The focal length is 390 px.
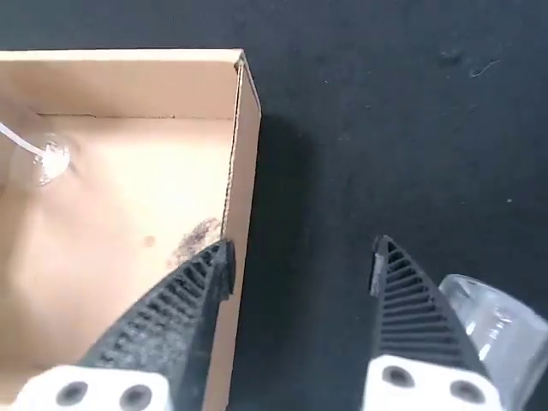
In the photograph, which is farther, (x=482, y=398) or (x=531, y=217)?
(x=531, y=217)

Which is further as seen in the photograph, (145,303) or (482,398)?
(145,303)

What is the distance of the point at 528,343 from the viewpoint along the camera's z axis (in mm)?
135

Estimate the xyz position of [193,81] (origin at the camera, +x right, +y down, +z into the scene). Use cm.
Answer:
(-3.6, -5.7, 18.5)

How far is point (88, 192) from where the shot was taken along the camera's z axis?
221 mm

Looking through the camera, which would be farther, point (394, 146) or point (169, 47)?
point (169, 47)

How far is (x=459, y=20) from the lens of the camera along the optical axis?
0.211m

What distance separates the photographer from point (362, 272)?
0.603 ft

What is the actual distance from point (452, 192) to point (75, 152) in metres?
0.208

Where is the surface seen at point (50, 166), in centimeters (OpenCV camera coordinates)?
(-12.9, -2.0, 23.0)

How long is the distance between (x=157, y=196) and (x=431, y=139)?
0.147 metres

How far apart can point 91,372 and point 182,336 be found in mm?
20

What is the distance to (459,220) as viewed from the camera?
18.3 centimetres

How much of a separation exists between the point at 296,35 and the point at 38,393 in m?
0.211

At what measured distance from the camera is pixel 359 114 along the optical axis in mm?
206

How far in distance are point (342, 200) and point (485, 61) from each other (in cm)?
10.5

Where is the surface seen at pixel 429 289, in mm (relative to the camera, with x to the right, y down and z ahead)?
(43, 24, 104)

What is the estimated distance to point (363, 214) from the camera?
191 millimetres

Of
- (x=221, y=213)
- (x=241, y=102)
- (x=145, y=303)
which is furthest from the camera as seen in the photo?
(x=221, y=213)

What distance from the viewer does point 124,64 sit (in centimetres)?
17.8

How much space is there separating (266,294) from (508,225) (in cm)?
11.6

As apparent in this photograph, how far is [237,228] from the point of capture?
0.164m

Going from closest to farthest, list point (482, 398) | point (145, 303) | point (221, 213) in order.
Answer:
1. point (482, 398)
2. point (145, 303)
3. point (221, 213)
